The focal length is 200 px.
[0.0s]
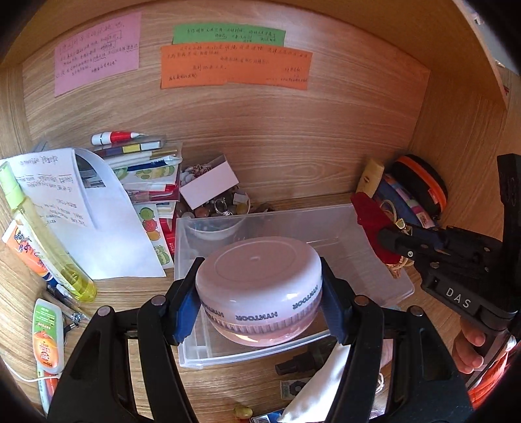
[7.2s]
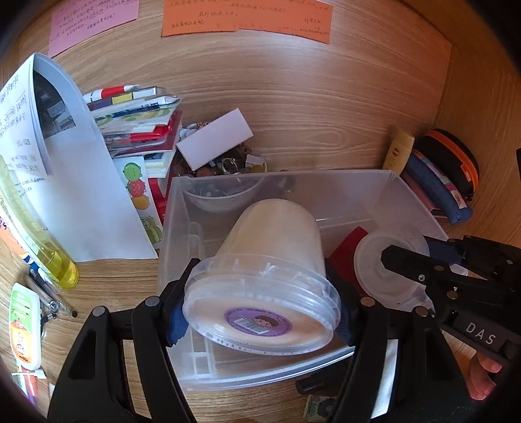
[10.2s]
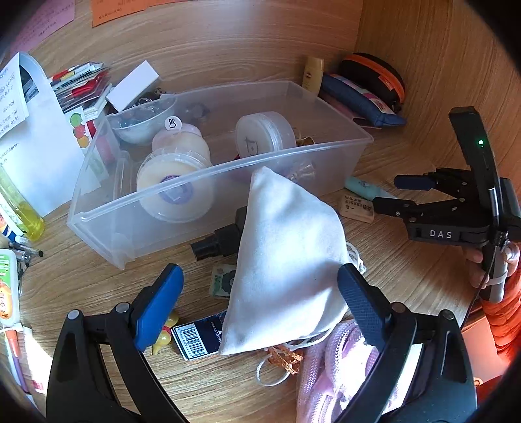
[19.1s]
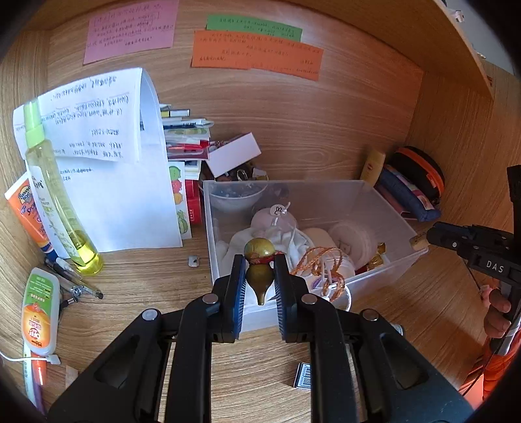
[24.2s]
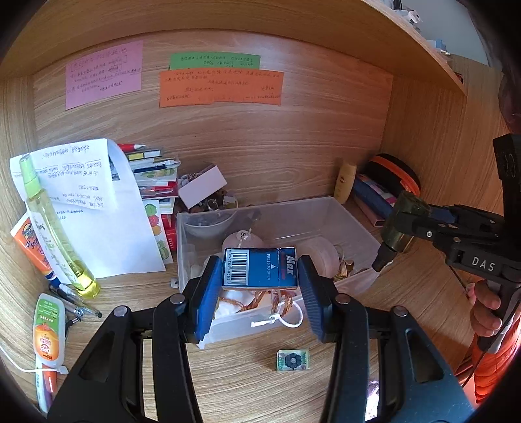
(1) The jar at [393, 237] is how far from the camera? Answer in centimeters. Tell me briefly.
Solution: Around 15.8 centimeters.
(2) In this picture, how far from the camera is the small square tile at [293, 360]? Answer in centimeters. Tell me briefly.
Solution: I'd say 17.0 centimeters.
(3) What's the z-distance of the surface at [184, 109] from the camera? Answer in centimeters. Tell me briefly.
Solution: The surface at [184, 109] sits about 27.4 centimeters away.
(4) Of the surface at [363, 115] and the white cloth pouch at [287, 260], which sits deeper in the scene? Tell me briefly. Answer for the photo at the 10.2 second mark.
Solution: The surface at [363, 115], I'd say.
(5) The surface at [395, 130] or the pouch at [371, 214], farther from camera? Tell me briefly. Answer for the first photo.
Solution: The surface at [395, 130], it's more distant.
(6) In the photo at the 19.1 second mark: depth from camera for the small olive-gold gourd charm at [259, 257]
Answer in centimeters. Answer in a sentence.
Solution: The small olive-gold gourd charm at [259, 257] sits about 11.4 centimeters away.
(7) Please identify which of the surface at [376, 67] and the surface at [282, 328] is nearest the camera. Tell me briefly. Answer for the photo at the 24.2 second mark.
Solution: The surface at [282, 328].
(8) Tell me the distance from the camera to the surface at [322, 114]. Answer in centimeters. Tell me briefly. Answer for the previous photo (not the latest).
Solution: Approximately 32.7 centimeters.
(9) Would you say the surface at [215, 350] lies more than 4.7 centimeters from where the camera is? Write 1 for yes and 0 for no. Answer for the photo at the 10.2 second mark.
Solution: 1
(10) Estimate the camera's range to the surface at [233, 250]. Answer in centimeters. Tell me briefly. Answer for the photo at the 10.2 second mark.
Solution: 14.4 centimeters.
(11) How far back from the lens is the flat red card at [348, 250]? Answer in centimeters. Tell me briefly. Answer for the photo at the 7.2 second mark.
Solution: Estimated at 19.7 centimeters.
